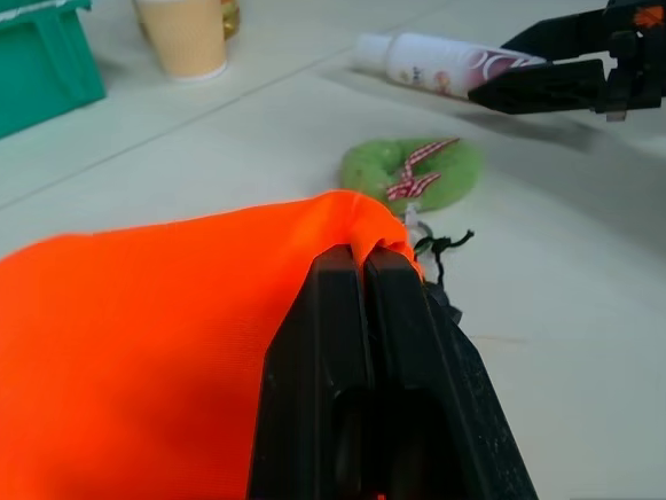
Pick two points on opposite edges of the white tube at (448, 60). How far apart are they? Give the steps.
Real size ≈ 3.7 cm
Opposite edges: (442, 94), (452, 41)
Size in pixels = sqrt((452 - 442)^2 + (94 - 41)^2) = 54 px
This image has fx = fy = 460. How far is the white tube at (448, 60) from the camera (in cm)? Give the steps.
Distance from the camera = focal length * real size / size in pixels = 460 * 3.7 / 54 = 31.5 cm
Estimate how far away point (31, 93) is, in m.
0.335
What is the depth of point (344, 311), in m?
0.068
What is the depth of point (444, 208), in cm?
24.6
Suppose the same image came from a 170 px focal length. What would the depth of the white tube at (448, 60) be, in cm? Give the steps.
Distance from the camera = focal length * real size / size in pixels = 170 * 3.7 / 54 = 11.6 cm
